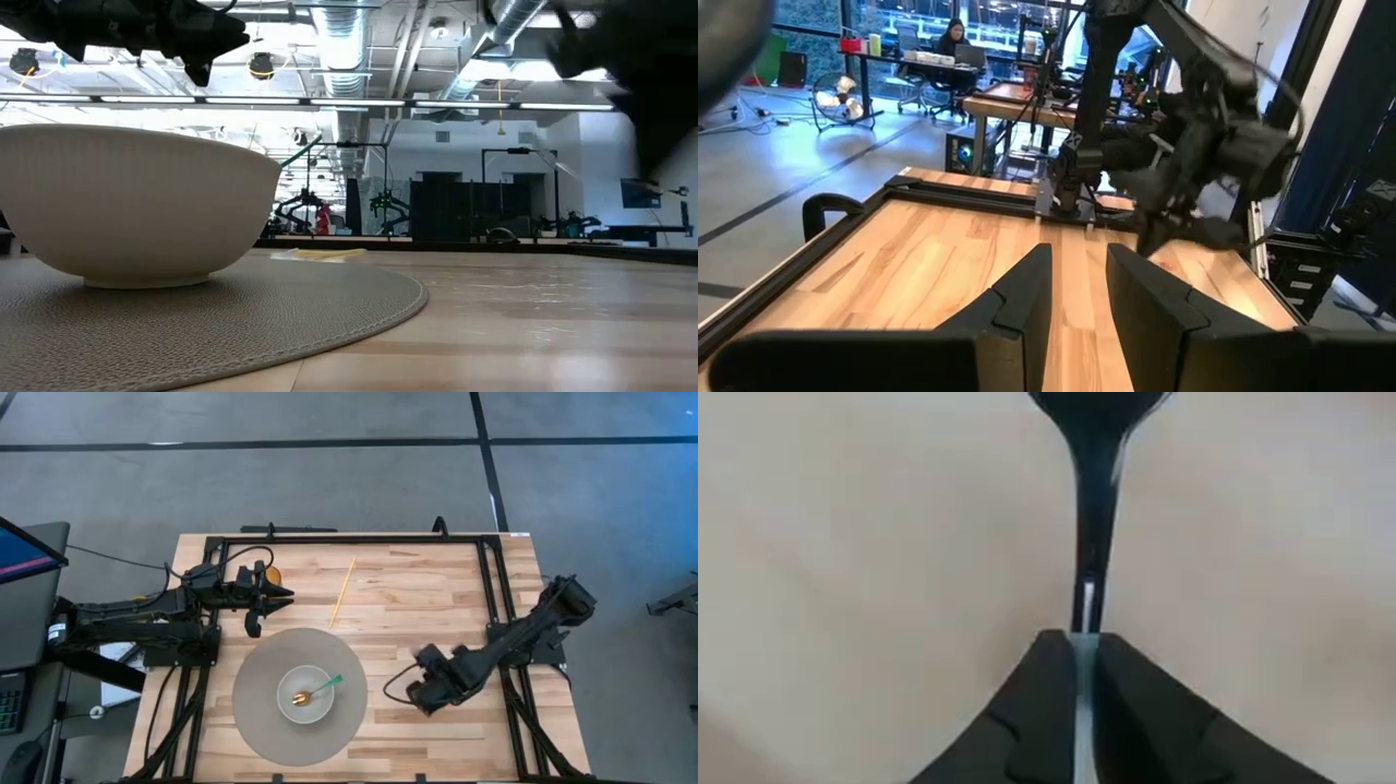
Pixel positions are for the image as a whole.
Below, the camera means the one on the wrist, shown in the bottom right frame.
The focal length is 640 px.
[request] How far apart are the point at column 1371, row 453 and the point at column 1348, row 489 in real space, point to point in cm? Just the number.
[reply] 1.2
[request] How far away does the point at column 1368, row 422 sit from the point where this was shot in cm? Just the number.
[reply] 17.8
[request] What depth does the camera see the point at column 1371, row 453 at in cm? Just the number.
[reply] 17.9
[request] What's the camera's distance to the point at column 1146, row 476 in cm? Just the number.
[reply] 17.8
